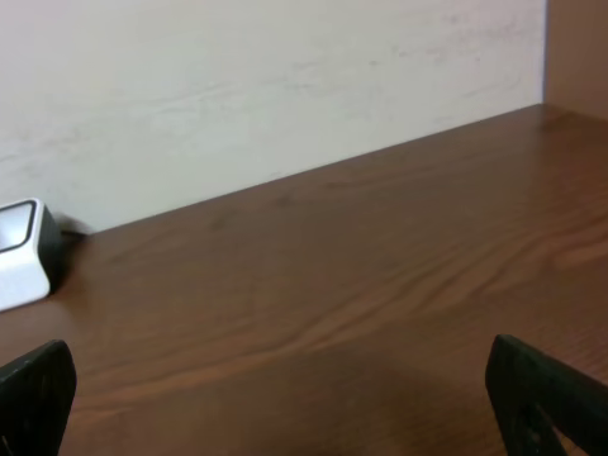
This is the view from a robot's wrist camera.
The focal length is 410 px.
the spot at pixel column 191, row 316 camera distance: 38 centimetres.
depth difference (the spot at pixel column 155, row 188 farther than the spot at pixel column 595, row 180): 12 centimetres.
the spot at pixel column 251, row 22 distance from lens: 51 centimetres.
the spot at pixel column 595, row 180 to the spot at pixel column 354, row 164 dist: 29 centimetres.
